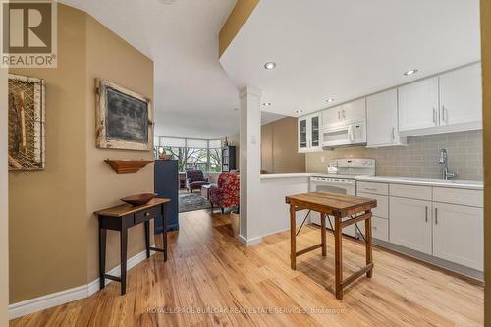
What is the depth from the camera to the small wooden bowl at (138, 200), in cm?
184.0
